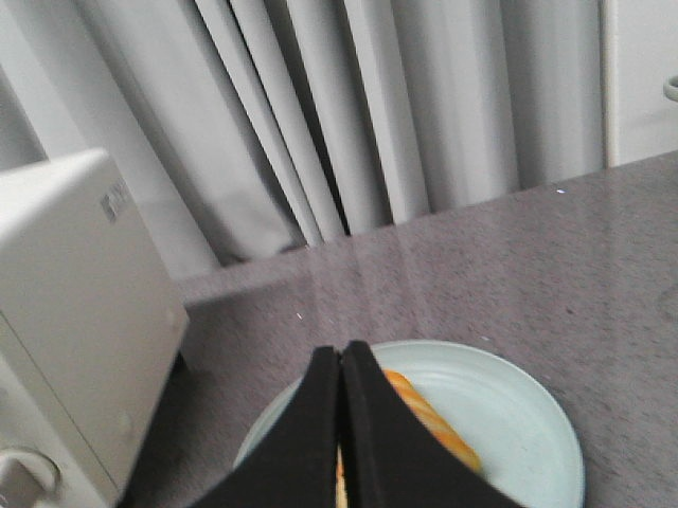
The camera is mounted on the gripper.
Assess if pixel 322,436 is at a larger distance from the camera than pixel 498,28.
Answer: no
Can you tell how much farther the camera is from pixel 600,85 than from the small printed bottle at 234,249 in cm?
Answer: This photo doesn't show any small printed bottle.
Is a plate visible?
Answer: yes
